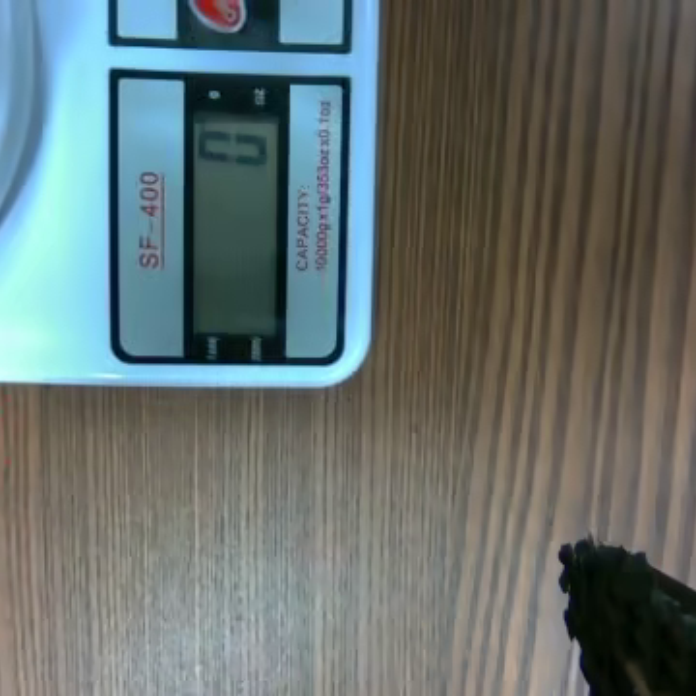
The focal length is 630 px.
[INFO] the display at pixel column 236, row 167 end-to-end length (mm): 52
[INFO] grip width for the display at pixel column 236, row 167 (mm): 20
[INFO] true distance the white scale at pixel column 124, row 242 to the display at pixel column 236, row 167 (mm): 32
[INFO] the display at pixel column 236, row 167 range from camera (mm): 147
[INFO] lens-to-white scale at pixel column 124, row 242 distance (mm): 148
